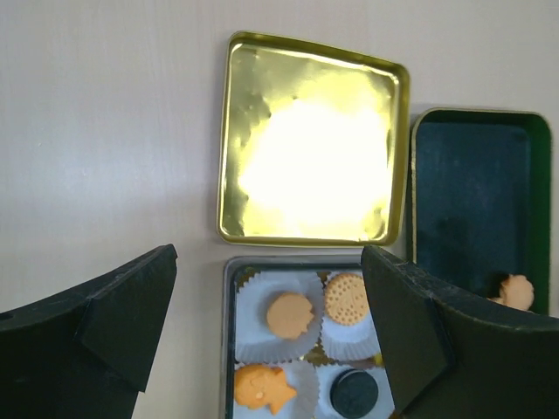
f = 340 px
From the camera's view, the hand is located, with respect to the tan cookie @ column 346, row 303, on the left.
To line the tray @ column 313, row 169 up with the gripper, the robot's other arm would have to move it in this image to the left.
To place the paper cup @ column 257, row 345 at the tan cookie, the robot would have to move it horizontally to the right in the image.
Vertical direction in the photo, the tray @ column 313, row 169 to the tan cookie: down.
